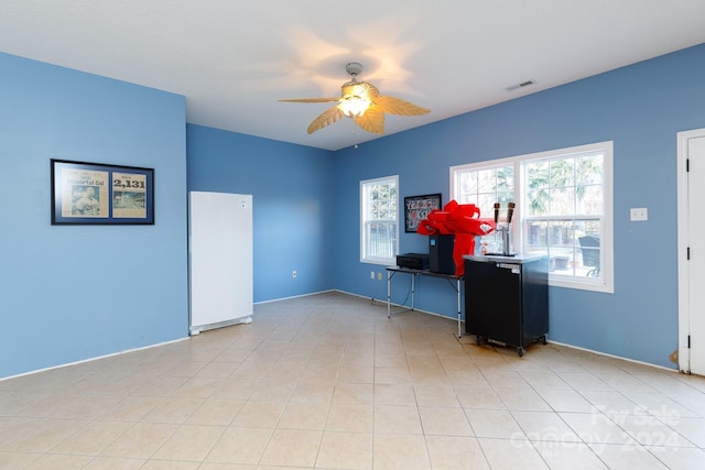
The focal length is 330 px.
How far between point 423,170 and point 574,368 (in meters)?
2.92

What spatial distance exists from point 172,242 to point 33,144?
137 cm

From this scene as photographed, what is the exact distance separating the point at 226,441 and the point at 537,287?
296 cm

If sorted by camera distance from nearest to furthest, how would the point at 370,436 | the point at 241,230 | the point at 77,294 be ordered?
1. the point at 370,436
2. the point at 77,294
3. the point at 241,230

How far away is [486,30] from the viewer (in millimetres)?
2387

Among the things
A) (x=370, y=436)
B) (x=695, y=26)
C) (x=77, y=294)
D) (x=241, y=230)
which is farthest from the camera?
(x=241, y=230)

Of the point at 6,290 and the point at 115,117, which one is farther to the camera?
the point at 115,117

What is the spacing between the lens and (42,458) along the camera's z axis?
1748mm

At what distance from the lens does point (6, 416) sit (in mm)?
2141

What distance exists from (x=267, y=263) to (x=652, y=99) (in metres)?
4.98

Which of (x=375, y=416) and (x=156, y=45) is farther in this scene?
(x=156, y=45)

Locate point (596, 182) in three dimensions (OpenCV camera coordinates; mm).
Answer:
(2373, -514, 3168)

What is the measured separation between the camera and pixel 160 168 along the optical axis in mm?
3432

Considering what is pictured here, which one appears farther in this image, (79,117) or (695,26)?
(79,117)

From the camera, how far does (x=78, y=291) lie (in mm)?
2998

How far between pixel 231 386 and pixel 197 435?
1.98 feet

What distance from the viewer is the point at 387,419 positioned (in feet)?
6.82

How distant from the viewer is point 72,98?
2.96 m

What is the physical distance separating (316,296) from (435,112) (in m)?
3.52

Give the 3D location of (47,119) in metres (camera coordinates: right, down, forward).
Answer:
(-2.67, -1.01, 2.85)

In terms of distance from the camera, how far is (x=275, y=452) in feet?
5.86

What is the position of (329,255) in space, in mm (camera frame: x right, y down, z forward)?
(-428, 397, 6180)

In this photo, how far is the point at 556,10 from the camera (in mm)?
2176
